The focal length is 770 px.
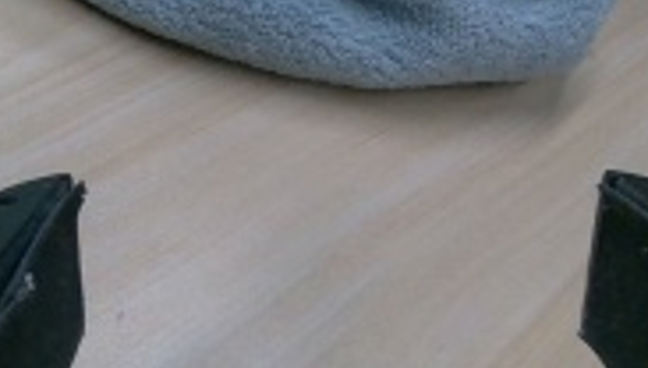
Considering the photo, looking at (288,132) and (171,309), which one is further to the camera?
(288,132)

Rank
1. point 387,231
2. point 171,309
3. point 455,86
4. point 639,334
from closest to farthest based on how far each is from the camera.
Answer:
point 639,334 → point 171,309 → point 387,231 → point 455,86

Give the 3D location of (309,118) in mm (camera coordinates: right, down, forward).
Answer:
(-4, -17, 200)

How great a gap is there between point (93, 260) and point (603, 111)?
0.161 meters

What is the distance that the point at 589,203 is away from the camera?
21.2 centimetres

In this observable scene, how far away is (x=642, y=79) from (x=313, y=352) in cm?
16.0

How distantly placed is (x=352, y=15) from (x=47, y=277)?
130mm

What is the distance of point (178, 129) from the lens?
0.184 meters

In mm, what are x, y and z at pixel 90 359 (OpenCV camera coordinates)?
(-44, 33, 143)

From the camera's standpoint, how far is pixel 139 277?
0.156 m

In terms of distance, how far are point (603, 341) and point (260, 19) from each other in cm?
12.1

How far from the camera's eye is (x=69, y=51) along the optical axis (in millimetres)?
188

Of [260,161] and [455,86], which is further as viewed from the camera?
[455,86]

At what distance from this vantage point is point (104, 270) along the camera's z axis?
0.508 feet

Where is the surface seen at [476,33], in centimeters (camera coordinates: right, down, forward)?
(3.9, -3.9, 20.2)

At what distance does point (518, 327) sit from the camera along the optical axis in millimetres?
179

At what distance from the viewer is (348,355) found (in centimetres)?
16.0

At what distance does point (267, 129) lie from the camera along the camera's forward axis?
19.3cm

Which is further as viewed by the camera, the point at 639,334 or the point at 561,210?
the point at 561,210

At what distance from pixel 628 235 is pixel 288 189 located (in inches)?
3.91

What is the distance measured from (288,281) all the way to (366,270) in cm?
1.9

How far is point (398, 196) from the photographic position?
19.2 cm

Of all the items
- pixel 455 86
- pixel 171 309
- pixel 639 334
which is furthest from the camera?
pixel 455 86
